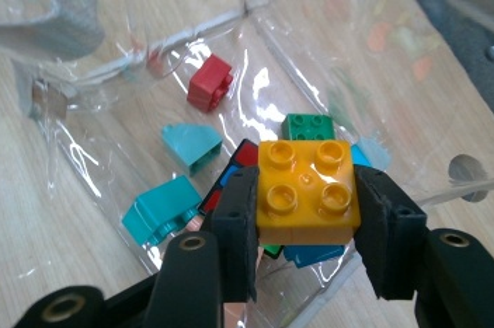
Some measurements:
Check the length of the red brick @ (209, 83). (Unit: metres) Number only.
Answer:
0.041
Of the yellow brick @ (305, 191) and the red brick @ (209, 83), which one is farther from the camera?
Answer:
red brick
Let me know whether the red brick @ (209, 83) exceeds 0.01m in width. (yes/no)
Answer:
yes
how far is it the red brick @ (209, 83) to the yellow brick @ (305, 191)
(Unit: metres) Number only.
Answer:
0.167
